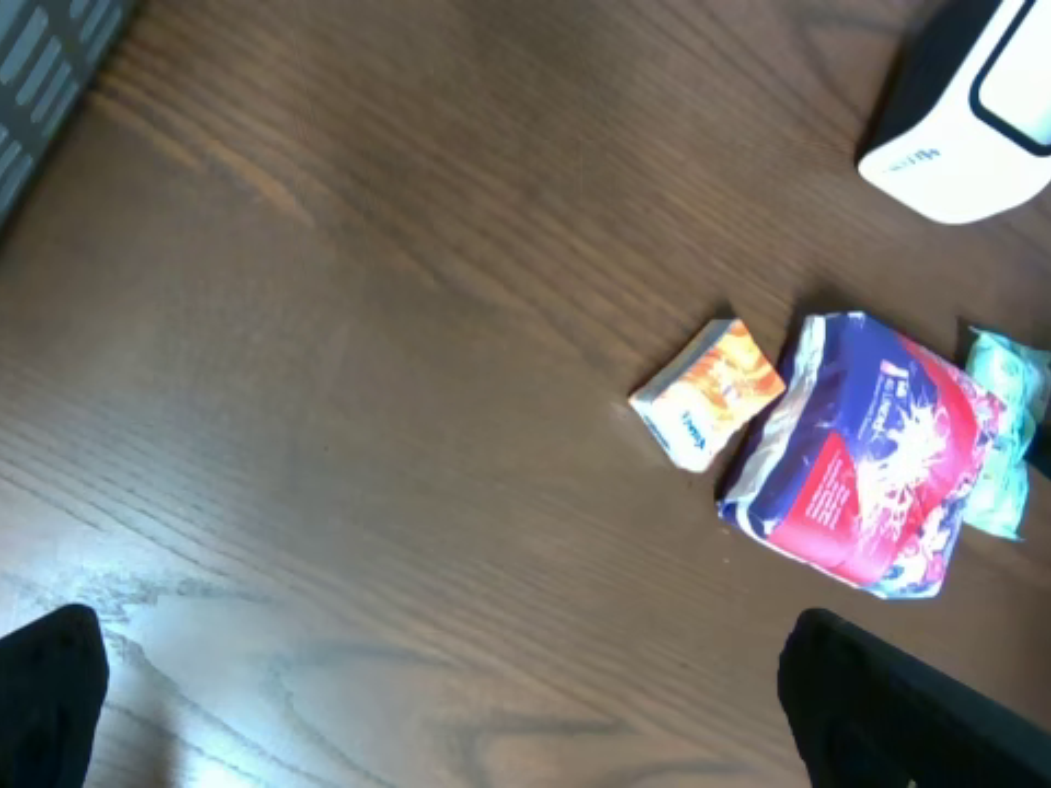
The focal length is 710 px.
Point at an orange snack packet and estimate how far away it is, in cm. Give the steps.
Position in the image: (719, 384)
Endpoints: (660, 440), (757, 349)
Apparent size = √((757 − 660)² + (440 − 349)²) = 133 px
Physical size ≈ 7.3 cm
Depth = focal length × physical size / apparent size = 710 × 7.3 / 133 = 39.0 cm
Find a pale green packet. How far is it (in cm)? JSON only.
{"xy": [1010, 368], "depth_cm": 44.0}
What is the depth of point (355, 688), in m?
0.378
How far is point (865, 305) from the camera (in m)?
0.443
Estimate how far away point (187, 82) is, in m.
0.349
